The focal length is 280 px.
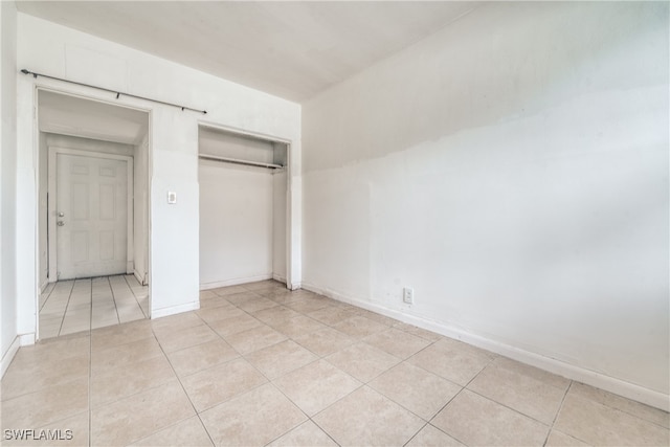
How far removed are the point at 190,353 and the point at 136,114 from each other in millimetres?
2898

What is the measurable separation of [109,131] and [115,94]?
188cm

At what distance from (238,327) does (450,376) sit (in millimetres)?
1923

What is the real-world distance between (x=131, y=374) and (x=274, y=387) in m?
1.02

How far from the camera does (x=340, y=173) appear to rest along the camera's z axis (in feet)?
11.6

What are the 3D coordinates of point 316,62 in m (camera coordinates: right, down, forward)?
(-0.20, -1.76, 3.04)

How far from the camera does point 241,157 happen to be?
178 inches

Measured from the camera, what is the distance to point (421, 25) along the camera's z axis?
2469 mm

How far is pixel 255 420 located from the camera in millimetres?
1462

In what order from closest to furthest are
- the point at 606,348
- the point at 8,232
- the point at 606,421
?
1. the point at 606,421
2. the point at 606,348
3. the point at 8,232

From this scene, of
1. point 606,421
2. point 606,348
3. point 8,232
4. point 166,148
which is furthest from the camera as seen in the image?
point 166,148

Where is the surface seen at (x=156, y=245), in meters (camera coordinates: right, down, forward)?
(-1.88, 0.23, 2.93)

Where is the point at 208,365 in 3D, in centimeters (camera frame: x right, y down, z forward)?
(-91, 103, 200)

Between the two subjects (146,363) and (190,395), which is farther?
(146,363)

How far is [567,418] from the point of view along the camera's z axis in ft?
4.88

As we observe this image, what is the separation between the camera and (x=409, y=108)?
2.77 meters

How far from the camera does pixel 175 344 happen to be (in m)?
2.33

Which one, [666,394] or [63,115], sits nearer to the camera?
[666,394]

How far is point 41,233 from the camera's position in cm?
397

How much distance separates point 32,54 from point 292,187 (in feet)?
8.98

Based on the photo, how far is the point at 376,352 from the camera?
2217mm

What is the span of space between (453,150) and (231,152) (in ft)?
11.1

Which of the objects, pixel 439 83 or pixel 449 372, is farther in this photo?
pixel 439 83
